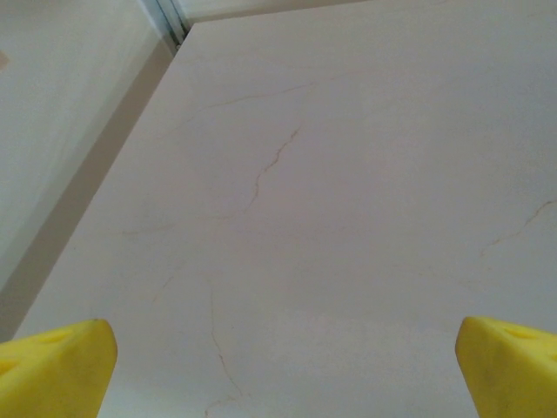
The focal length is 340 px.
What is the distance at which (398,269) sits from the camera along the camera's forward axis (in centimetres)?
24.0

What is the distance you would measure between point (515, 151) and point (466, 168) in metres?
0.04

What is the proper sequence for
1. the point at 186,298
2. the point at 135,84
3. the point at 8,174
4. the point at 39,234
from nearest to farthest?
the point at 186,298 → the point at 8,174 → the point at 39,234 → the point at 135,84

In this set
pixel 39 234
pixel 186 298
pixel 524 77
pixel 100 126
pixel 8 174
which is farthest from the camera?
pixel 100 126

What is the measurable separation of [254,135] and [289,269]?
0.501ft

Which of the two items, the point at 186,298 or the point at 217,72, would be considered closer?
the point at 186,298

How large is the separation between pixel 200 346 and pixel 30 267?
211mm

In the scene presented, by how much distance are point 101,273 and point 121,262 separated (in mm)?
20

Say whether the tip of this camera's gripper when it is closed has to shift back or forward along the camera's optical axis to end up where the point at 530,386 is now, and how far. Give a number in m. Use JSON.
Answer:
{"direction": "back", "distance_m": 0.026}

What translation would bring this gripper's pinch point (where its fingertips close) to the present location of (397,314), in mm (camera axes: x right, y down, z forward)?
(76, 35, 130)

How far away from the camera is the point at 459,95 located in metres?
0.31

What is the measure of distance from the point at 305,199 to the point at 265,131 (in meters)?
0.10

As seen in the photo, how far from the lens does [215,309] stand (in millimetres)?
258

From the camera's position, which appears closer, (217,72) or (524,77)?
(524,77)

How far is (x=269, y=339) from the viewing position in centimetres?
23.6

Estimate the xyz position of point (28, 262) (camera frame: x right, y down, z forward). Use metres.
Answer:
(-0.250, 0.054, 0.337)

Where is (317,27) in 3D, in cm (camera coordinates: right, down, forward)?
(4.8, -22.7, 42.6)

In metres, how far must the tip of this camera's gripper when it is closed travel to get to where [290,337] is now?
0.15

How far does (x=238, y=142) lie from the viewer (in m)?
0.35

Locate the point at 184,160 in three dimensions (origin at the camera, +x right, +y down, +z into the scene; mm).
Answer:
(-98, -49, 354)

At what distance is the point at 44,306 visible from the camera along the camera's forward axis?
0.30 metres

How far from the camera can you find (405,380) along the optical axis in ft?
0.67

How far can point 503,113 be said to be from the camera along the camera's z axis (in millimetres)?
287

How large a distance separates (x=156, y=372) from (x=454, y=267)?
0.22 metres

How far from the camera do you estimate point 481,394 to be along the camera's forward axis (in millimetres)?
84

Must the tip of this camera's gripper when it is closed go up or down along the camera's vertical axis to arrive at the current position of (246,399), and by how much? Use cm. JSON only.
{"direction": "down", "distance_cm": 8.8}
